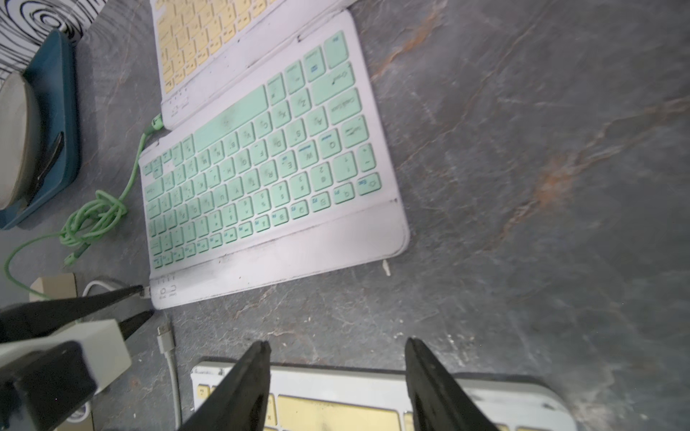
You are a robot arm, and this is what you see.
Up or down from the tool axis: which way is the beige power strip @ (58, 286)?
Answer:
down
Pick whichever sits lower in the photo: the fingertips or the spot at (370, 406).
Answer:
the spot at (370, 406)
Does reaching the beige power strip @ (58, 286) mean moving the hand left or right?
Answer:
left
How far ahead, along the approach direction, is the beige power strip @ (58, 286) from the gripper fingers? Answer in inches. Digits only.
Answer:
6.6
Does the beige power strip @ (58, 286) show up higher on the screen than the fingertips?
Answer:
yes
